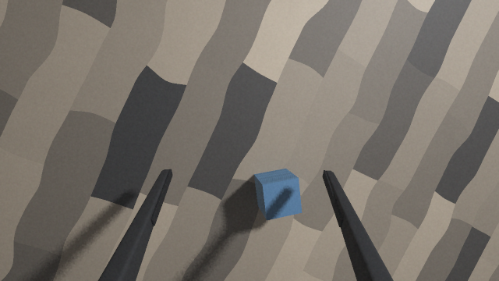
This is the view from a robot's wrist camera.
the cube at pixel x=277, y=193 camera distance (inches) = 5.7
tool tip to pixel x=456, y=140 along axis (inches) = 2.2
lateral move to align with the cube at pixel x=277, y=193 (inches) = right by 0.6
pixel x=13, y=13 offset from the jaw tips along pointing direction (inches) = 1.5
